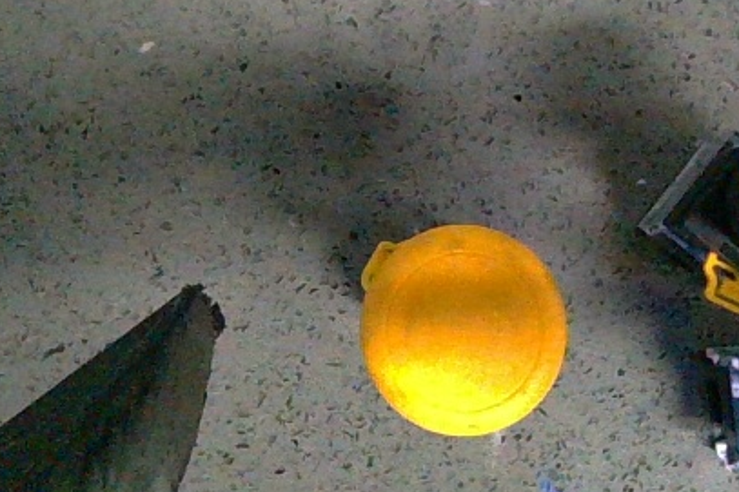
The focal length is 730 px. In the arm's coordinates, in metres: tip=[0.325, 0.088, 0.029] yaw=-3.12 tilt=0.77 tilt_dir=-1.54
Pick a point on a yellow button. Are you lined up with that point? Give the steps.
Yellow button: pixel (465, 329)
Spot straight below the gripper: (482, 321)
Gap right in the image ≈ -0.003 m
Gap up in the image ≈ -0.002 m
Image right, in the arm's axes = (cos(yaw), sin(yaw)) = (cos(-3.12), sin(-3.12)) = (-1.000, -0.022)
Image up, in the arm's axes = (-sin(yaw), cos(yaw)) = (0.022, -1.000)
Move = gap right × image right + gap up × image up = -0.003 × (-1.000, -0.022) + (-0.002) × (0.022, -1.000) = (0.003, 0.002) m
Goal = tip + move = (0.325, 0.088) + (0.003, 0.002) = (0.328, 0.090) m
Length of the move = √(0.003² + 0.002²) = 0.004 m
Lined up (within 0.02 m)? 0.004 < 0.02, so yes
